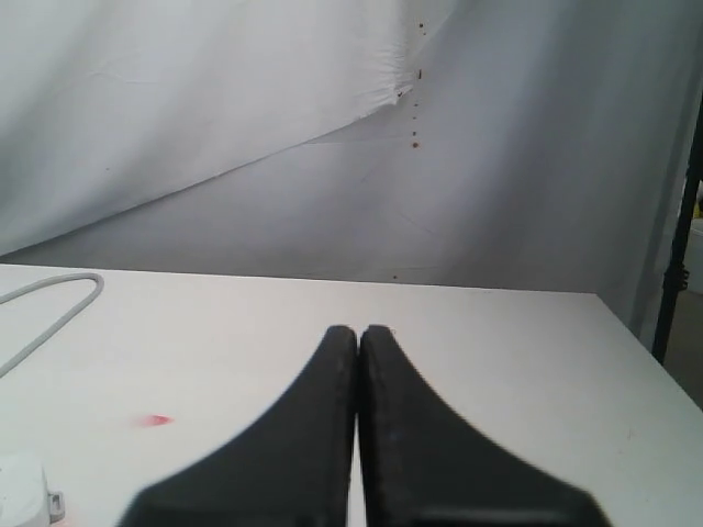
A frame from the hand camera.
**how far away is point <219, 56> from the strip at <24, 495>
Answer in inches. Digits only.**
21.2

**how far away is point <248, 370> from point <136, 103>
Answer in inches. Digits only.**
17.0

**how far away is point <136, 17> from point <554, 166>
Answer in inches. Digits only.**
22.7

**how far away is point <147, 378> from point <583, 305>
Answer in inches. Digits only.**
19.0

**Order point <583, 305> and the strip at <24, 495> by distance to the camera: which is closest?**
strip at <24, 495>

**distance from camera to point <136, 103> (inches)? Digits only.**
28.8

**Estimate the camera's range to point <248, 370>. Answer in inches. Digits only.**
19.4

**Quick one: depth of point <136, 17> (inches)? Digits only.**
26.9

